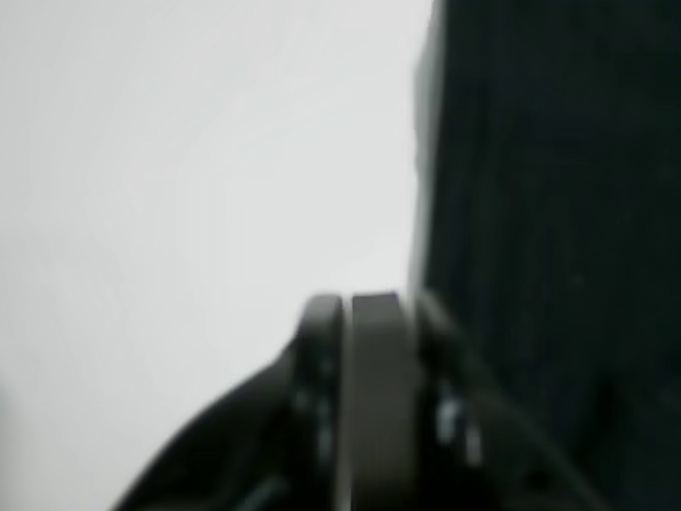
Q: Depth of pixel (15, 72) minus depth of pixel (675, 495)?
A: 6.7 centimeters
Q: Distance between pixel (12, 127) and pixel (15, 72) please
A: 1.9 centimeters
Q: For this image, is the camera closer to pixel (372, 32) or not, when compared with pixel (587, 257)? Write 1 for yes and 0 for no.
A: 0
